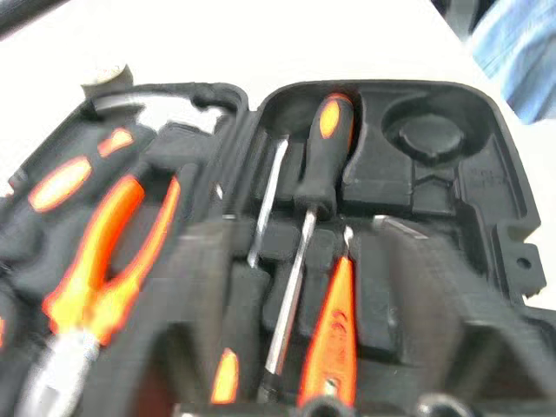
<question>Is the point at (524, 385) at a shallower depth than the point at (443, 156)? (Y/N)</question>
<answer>Y</answer>
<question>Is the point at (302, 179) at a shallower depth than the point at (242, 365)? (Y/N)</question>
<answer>N</answer>
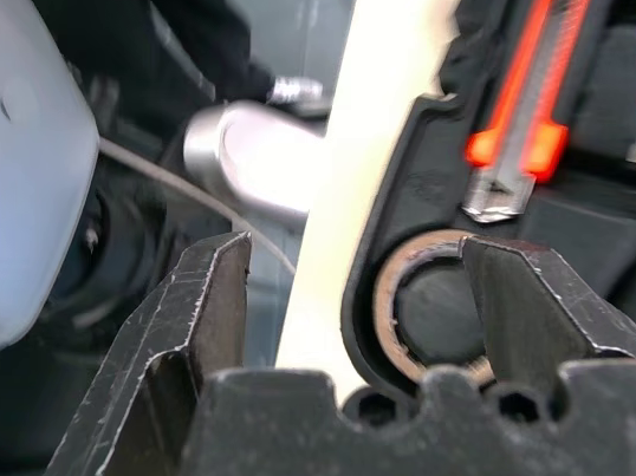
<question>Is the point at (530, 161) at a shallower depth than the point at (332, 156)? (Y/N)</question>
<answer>Y</answer>
